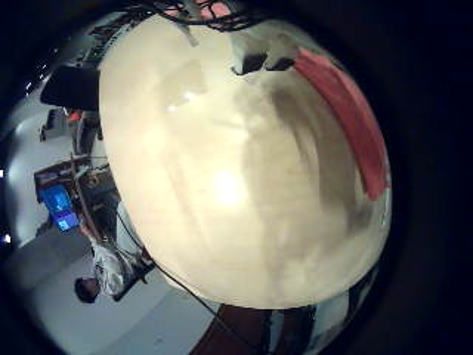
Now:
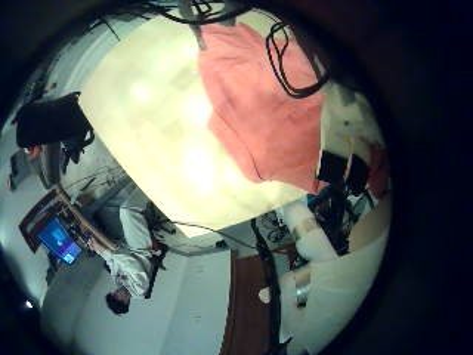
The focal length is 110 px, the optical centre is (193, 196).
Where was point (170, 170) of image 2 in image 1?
[153, 180]
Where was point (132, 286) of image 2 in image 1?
[104, 283]
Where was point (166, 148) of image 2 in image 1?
[153, 129]
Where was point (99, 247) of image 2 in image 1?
[87, 231]
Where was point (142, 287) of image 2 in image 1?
[113, 289]
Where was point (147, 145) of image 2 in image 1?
[130, 122]
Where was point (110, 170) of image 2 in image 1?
hidden
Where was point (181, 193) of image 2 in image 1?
[165, 229]
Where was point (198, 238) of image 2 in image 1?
hidden
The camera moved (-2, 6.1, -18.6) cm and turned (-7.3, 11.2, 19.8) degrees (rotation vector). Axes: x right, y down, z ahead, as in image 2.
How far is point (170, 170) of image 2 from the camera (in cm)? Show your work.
Same point in image 1: (153, 180)
Lens distortion: small
With the camera's turn undone = (153, 180) rotated by (7.3, -11.2, -19.8) degrees = (120, 184)
Disparity in x = 120 - 170 = -50 px
Pixels from centre = 120 - 193 = -73 px
Depth = (focal length * move right - pixels from centre * move ahead) / disparity = (110 * (-2) - (-73) * (-18.6)) / (-50) = (-220 - 1357.8) / (-50) = -1577.8 / (-50) = 31.6 cm
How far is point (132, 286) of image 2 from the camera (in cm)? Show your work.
Same point in image 1: (104, 283)
Lens distortion: too large to triangulate
Depth ~ 77.9 cm
